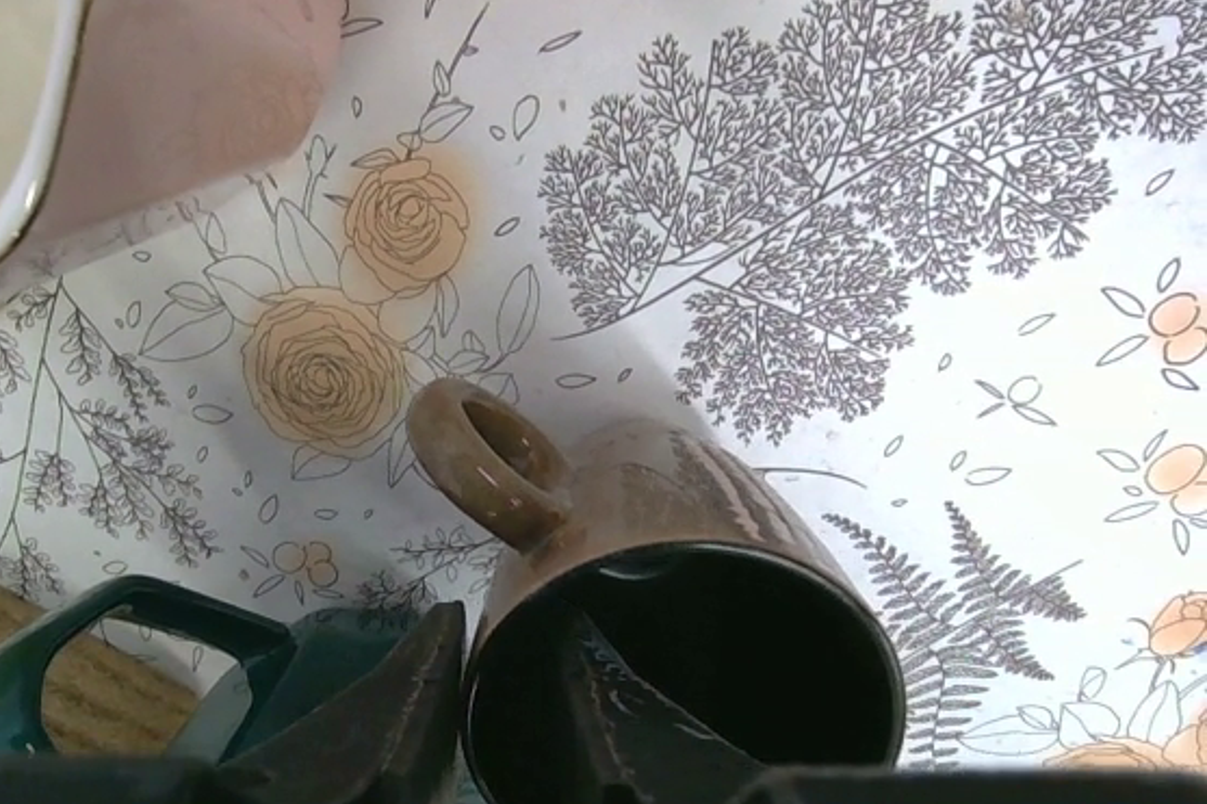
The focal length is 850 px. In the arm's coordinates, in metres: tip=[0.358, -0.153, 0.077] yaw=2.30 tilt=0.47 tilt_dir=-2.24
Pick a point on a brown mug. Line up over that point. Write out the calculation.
Brown mug: pixel (707, 508)
Spot straight below the gripper: (505, 624)
Gap right in the picture ~ 0.030 m
Gap up in the picture ~ 0.028 m
Picture right, in the arm's axes = (cos(yaw), sin(yaw)) = (cos(2.30), sin(2.30)) = (-0.666, 0.746)
Picture up, in the arm's axes = (-sin(yaw), cos(yaw)) = (-0.746, -0.666)
Move = gap right * picture right + gap up * picture up = 0.030 * (-0.666, 0.746) + 0.028 * (-0.746, -0.666) = (-0.041, 0.004) m
New position = tip + move = (0.358, -0.153) + (-0.041, 0.004) = (0.317, -0.149) m
Length of the move = sqrt((-0.041)**2 + 0.004**2) = 0.041 m
Lined up before moving (within 0.02 m)? 0.041 >= 0.02, so no
